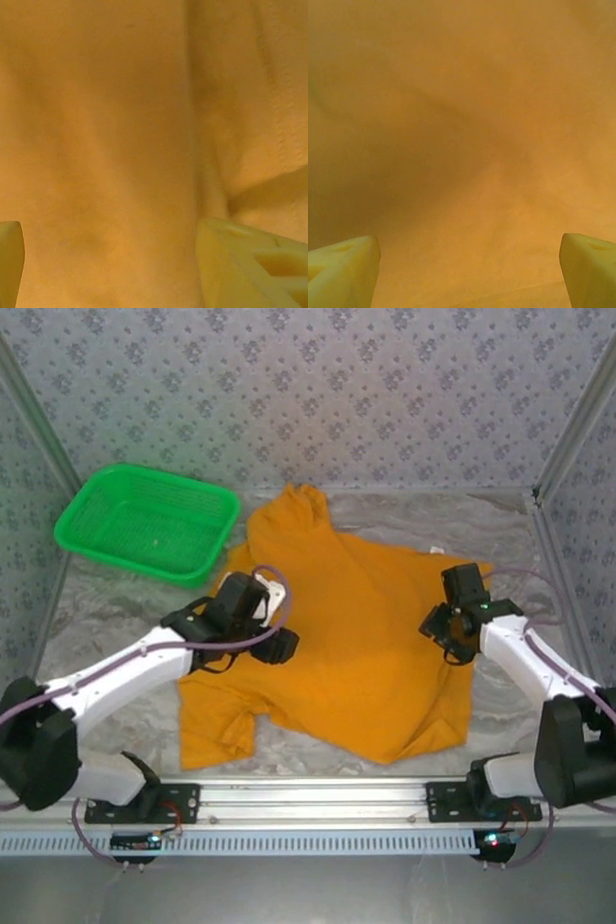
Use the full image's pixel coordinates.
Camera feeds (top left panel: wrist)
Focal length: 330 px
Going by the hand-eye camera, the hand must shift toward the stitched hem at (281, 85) up.
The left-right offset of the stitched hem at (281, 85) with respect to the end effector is 72 millimetres to the right.
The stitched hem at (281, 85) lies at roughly 135 millimetres from the camera.
